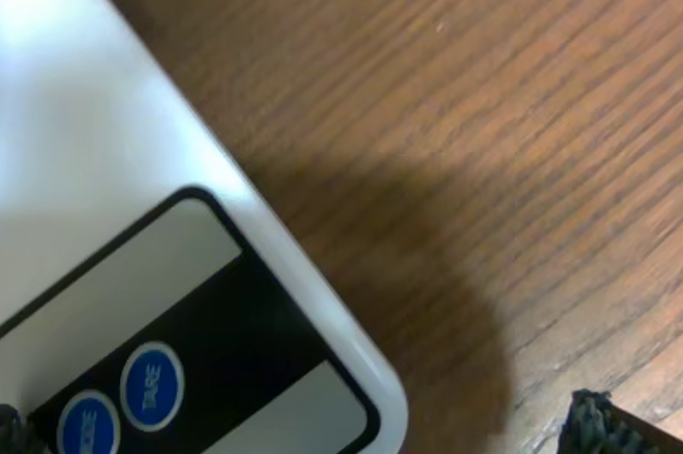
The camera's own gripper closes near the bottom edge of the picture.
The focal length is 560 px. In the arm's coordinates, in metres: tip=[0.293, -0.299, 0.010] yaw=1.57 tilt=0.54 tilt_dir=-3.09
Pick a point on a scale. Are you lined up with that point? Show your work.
Scale: at (259, 328)
Where the gripper would land: (293, 435)
Offset right in the picture ≈ -0.006 m
Offset up in the picture ≈ 0.019 m
Picture right, in the arm's axes = (cos(yaw), sin(yaw)) = (cos(1.57), sin(1.57)) = (0.001, 1.000)
Picture up, in the arm's axes = (-sin(yaw), cos(yaw)) = (-1.000, 0.001)
Move = offset right · picture right + offset up · picture up = -0.006 · (0.001, 1.000) + 0.019 · (-1.000, 0.001) = (-0.019, -0.006) m
Goal = tip + move = (0.293, -0.299) + (-0.019, -0.006) = (0.274, -0.305) m
Distance to move = √((-0.019)² + (-0.006)²) = 0.01992 m
Lined up (within 0.02 m)? 0.01992 < 0.02, so yes
